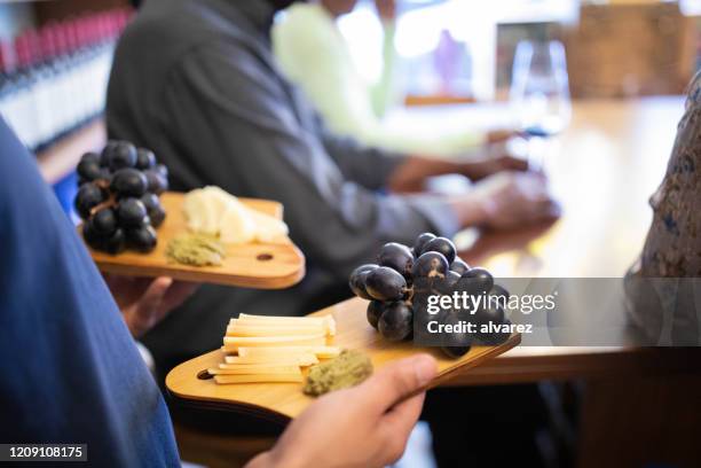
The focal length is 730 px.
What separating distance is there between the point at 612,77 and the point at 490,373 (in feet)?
5.43

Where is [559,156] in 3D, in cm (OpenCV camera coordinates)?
(48, -18, 168)

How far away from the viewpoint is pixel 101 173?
32.7 inches

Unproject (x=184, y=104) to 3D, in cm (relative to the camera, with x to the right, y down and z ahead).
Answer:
(-25, -20, 112)

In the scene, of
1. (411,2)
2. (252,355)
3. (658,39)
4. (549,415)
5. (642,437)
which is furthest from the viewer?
(411,2)

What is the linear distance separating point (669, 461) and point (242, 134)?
802mm

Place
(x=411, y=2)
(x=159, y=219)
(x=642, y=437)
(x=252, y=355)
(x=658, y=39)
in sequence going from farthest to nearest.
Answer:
(x=411, y=2) → (x=658, y=39) → (x=642, y=437) → (x=159, y=219) → (x=252, y=355)

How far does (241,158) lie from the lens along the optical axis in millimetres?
1123

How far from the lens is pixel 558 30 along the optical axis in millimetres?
2260

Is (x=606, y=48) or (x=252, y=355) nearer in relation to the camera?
(x=252, y=355)

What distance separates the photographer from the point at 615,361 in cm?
77

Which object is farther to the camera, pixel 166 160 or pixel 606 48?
pixel 606 48

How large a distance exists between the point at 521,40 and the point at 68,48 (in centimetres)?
141

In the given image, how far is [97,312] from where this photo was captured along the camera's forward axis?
20.4 inches

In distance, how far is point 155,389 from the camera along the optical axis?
1.90 ft

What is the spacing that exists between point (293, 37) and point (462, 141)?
0.58m

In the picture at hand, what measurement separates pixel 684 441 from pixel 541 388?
25.3 inches

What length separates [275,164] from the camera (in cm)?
113

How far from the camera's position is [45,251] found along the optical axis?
0.47 m

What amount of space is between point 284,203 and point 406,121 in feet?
3.32

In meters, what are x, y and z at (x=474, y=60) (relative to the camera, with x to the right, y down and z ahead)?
(0.51, -0.72, 3.01)

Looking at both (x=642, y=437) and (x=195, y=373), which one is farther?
(x=642, y=437)

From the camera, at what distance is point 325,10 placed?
198 centimetres
